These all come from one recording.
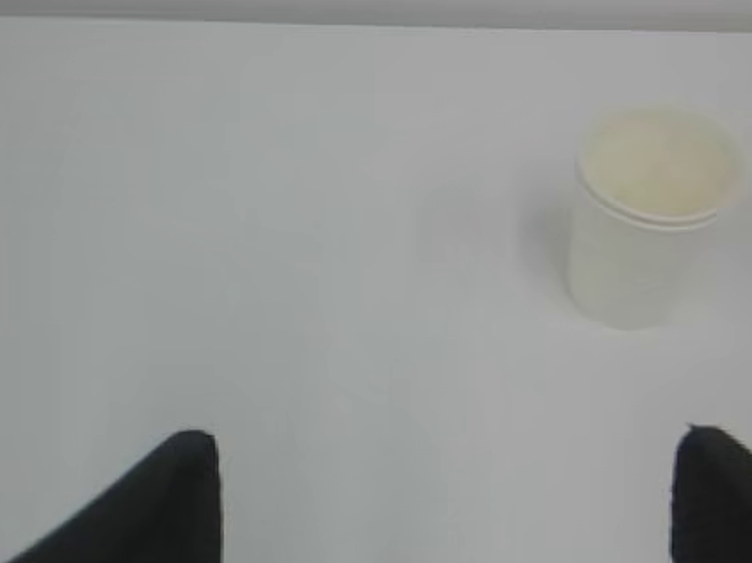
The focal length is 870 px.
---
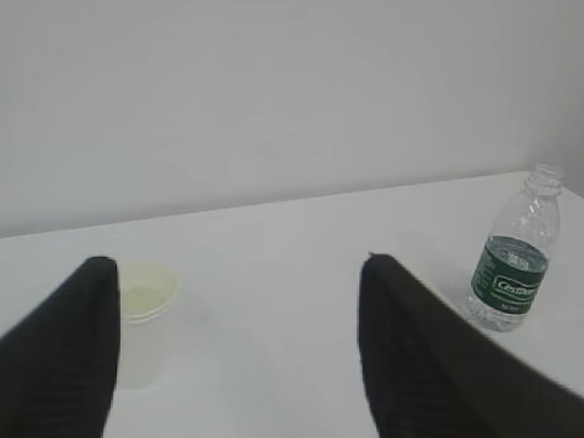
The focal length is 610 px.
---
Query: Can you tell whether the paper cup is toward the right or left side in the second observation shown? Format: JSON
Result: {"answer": "left"}
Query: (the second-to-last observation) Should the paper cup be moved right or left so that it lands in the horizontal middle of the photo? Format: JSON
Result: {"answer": "left"}
